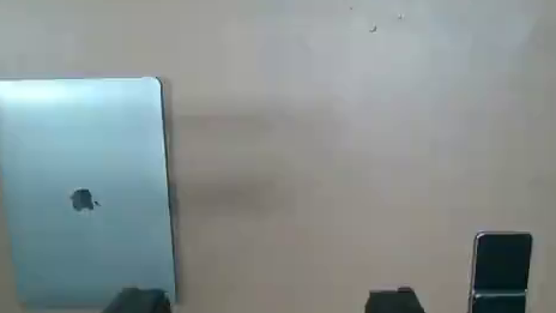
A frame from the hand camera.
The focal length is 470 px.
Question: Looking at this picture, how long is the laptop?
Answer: 29.9 cm

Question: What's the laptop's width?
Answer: 21.4 cm

